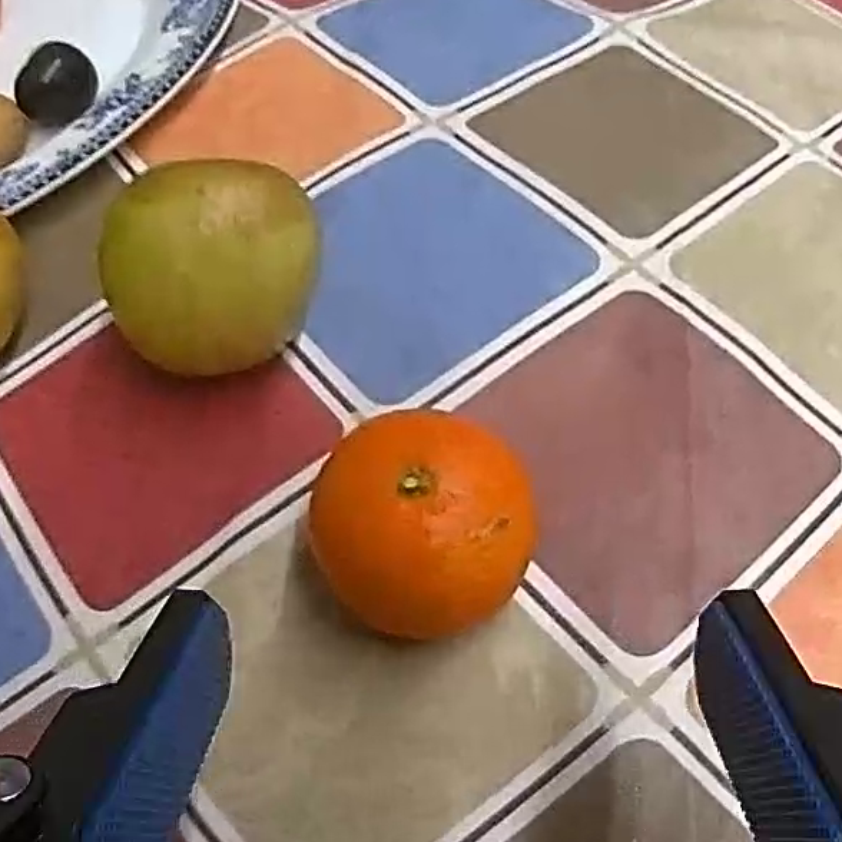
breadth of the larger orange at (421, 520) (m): 0.04
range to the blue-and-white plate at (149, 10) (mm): 282
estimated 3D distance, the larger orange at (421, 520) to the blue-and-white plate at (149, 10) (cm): 23
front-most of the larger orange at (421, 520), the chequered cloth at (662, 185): larger orange
